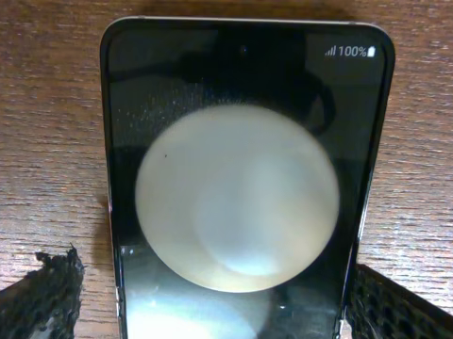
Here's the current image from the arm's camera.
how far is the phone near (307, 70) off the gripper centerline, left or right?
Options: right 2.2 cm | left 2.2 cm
right 2.2 cm
